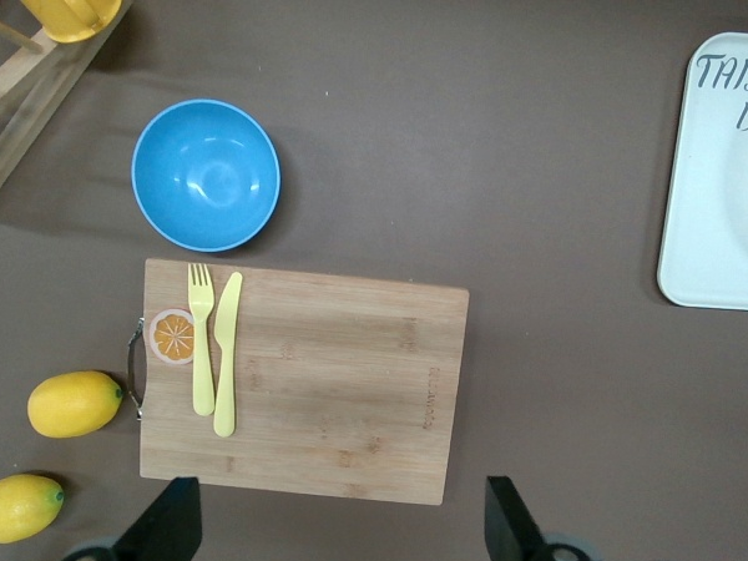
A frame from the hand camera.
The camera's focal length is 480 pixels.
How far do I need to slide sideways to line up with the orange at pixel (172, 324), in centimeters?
Left: 19.4 centimeters.

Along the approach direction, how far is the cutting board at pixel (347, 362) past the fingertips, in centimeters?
Approx. 33.2 centimeters.

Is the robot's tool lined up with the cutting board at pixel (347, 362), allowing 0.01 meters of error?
No.

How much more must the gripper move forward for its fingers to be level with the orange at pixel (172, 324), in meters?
Approx. 0.324 meters.

